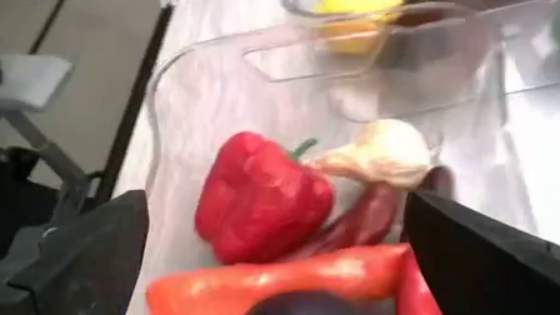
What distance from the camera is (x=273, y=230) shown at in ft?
0.66

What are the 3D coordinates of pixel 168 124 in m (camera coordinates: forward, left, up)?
(0.325, 0.092, 0.027)

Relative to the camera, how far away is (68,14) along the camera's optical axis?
0.48 metres

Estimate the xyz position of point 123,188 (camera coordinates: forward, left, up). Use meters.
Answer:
(0.300, 0.120, -0.023)

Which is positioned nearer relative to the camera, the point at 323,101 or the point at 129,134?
the point at 323,101

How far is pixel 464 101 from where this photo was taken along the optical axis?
0.27 metres

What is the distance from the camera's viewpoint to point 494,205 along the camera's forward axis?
0.23 meters

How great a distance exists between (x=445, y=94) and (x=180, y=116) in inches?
7.70

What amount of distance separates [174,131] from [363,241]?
0.18 m

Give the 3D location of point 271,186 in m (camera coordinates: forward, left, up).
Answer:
(0.202, 0.005, -0.014)

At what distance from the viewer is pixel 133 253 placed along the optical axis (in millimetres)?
92

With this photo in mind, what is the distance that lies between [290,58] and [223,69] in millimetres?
60

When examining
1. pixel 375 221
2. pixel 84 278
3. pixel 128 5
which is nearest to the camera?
pixel 84 278

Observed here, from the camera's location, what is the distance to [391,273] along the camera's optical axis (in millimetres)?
179

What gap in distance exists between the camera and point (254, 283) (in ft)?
0.59

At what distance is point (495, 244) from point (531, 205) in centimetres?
17.2

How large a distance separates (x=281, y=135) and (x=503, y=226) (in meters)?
0.21

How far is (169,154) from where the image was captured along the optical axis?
0.31 metres

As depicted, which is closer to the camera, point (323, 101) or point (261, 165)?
point (261, 165)

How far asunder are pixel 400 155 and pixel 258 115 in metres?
0.13

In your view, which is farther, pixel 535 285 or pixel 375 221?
pixel 375 221

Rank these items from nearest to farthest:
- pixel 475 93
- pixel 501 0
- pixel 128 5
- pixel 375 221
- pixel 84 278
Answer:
1. pixel 84 278
2. pixel 375 221
3. pixel 475 93
4. pixel 501 0
5. pixel 128 5

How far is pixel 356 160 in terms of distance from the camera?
0.22 meters
